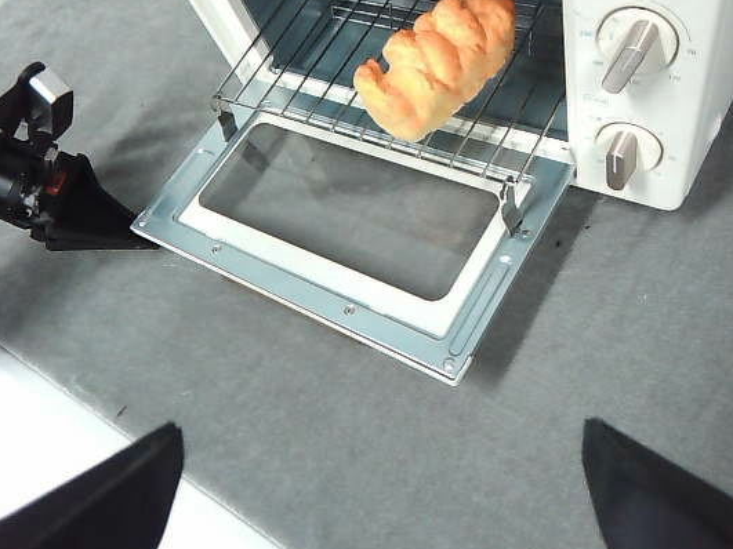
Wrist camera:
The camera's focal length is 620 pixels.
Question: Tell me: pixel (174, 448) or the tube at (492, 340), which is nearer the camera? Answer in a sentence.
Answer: I don't see the tube anywhere in the frame.

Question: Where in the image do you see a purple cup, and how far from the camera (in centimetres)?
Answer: No purple cup in view, so I can't say.

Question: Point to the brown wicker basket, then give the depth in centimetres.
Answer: The camera can't see the brown wicker basket from here.

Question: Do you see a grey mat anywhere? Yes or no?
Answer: yes

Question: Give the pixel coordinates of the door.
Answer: (330, 286)

